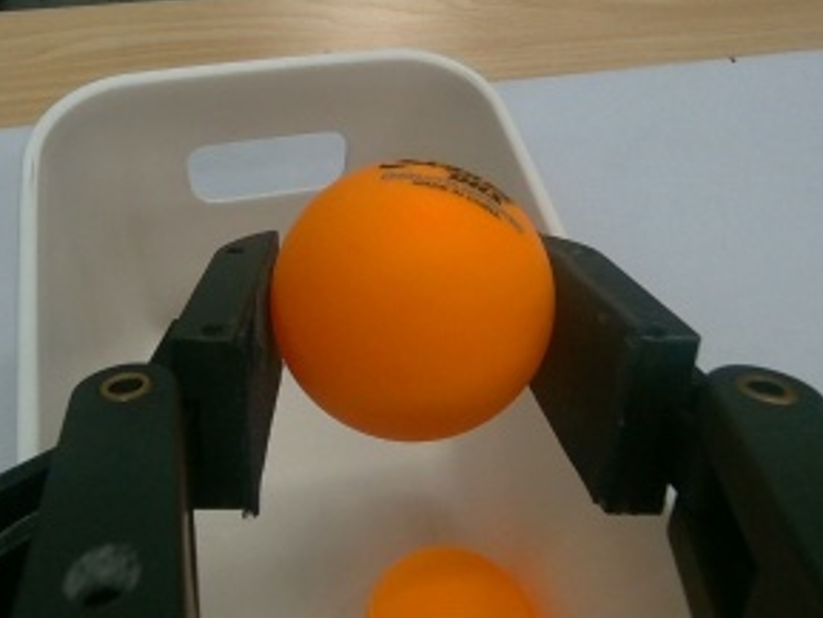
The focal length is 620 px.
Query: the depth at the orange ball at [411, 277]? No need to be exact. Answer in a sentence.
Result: Seen from the camera, the orange ball at [411, 277] lies at a depth of 8 centimetres.
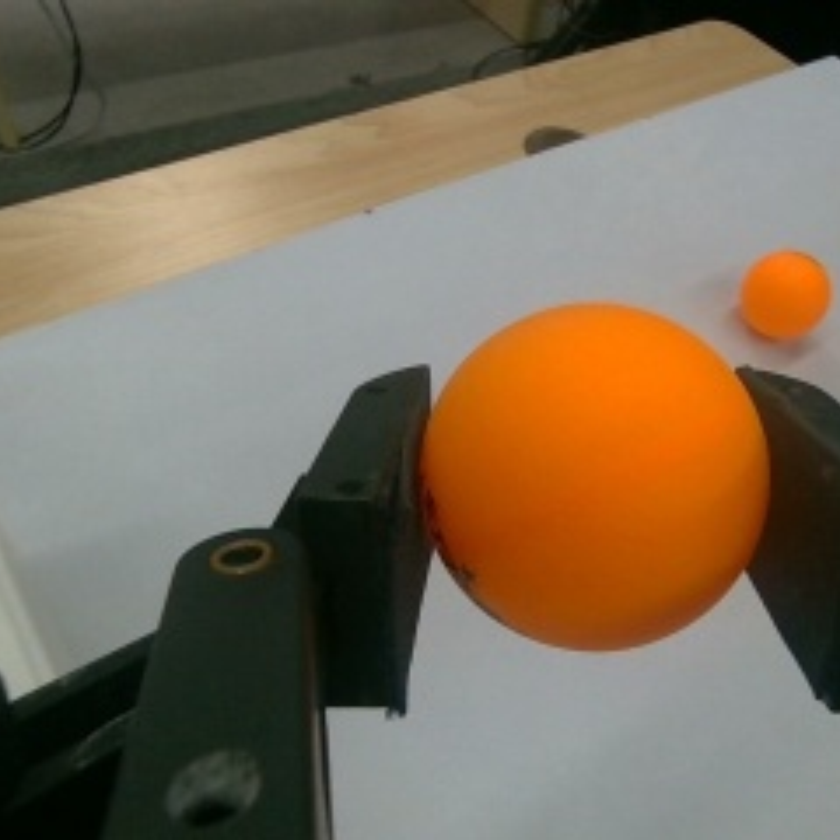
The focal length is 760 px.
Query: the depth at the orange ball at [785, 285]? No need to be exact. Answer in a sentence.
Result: Seen from the camera, the orange ball at [785, 285] lies at a depth of 34 centimetres.
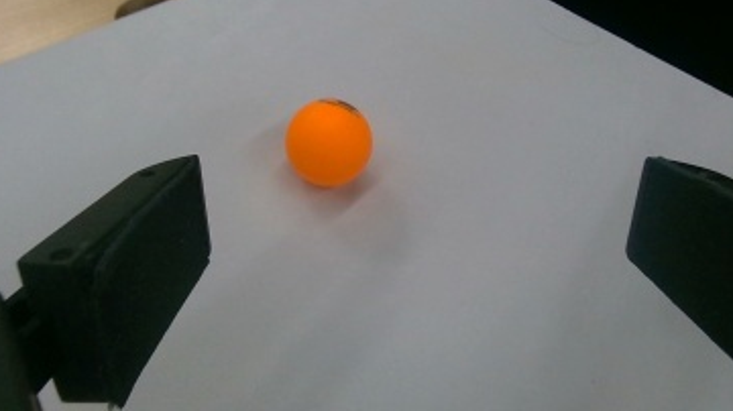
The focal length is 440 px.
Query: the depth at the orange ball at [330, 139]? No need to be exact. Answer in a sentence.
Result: Seen from the camera, the orange ball at [330, 139] lies at a depth of 19 centimetres.
